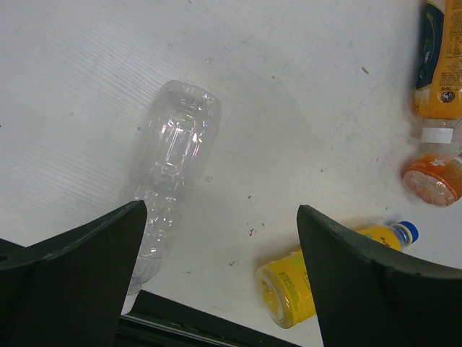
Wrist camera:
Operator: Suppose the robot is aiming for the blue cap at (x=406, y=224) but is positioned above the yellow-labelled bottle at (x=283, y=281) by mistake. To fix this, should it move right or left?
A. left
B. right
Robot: B. right
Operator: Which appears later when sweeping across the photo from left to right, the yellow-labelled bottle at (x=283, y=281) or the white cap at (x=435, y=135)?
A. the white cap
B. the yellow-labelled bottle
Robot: A. the white cap
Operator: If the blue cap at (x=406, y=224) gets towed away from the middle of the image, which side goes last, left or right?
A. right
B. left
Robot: B. left
